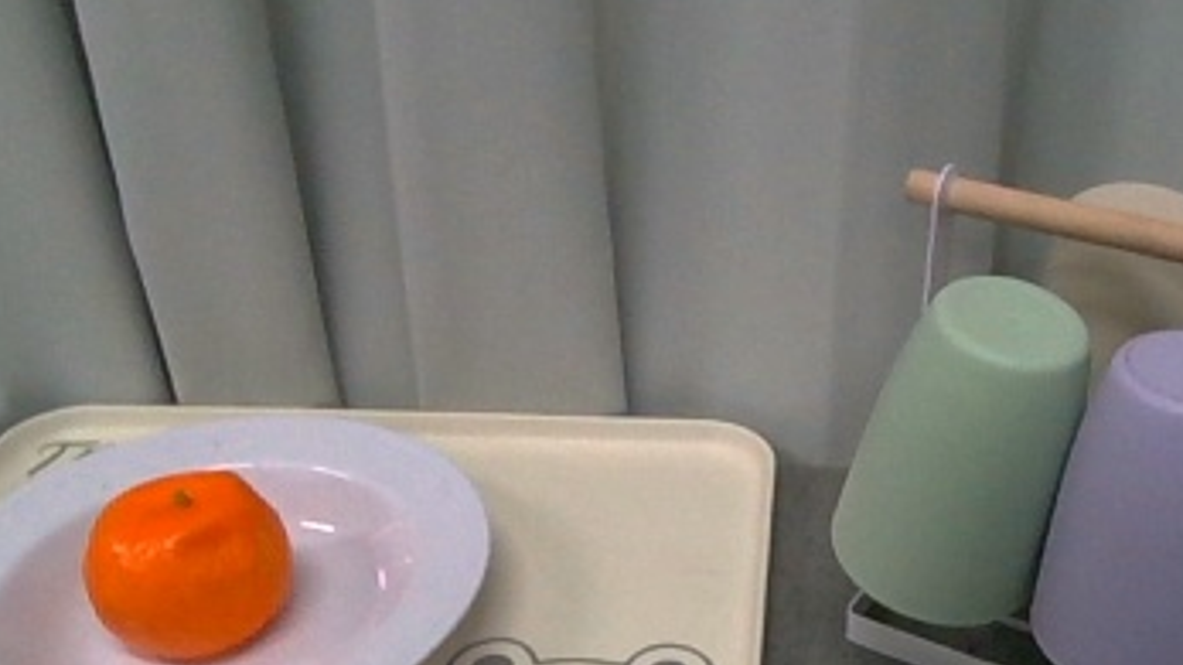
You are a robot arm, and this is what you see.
The width of the orange is 8 cm.
